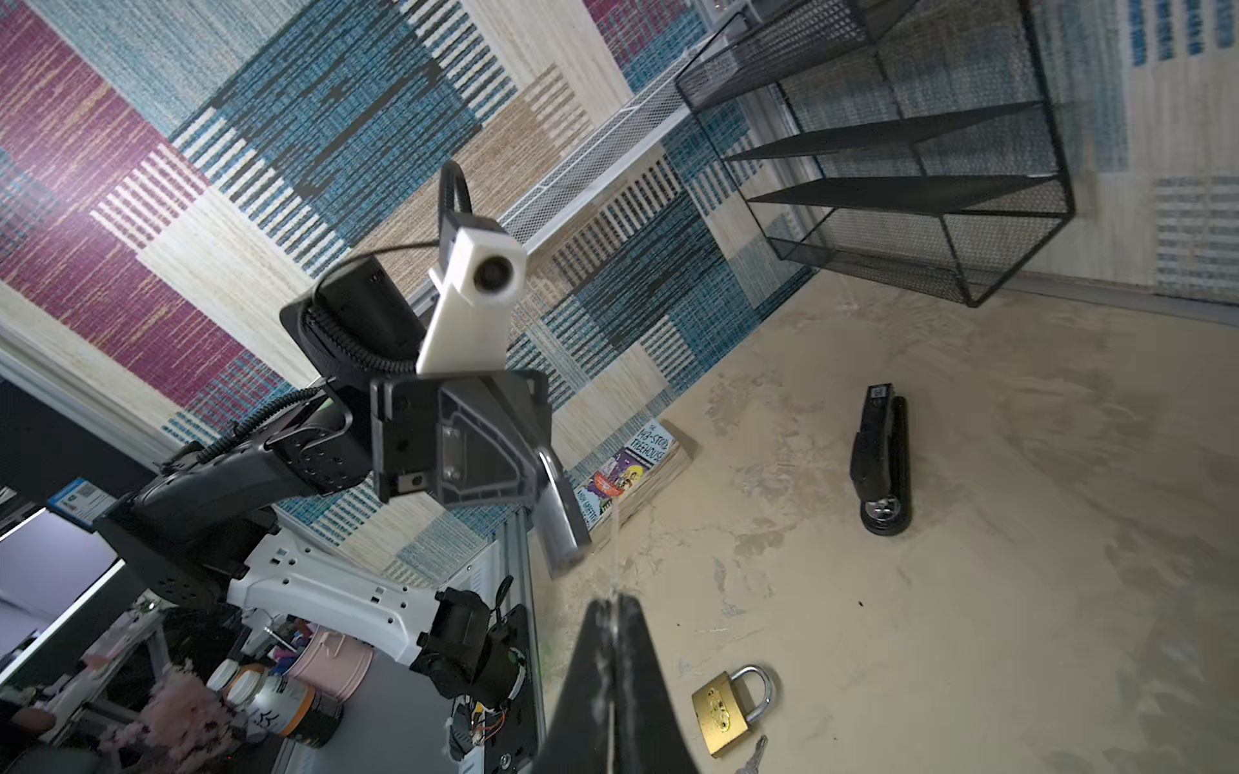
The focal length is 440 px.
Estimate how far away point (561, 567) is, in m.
0.173
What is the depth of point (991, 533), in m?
0.353
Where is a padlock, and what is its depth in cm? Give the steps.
Pixel: (725, 721)
Edges: (701, 727), (770, 676)
Size in the image = sqrt((770 - 701)^2 + (727 - 676)^2) = 86 px
True size ≈ 7.2 cm
Depth = focal length * true size / size in the image = 440 * 7.2 / 86 = 36.8 cm
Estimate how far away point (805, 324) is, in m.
0.686
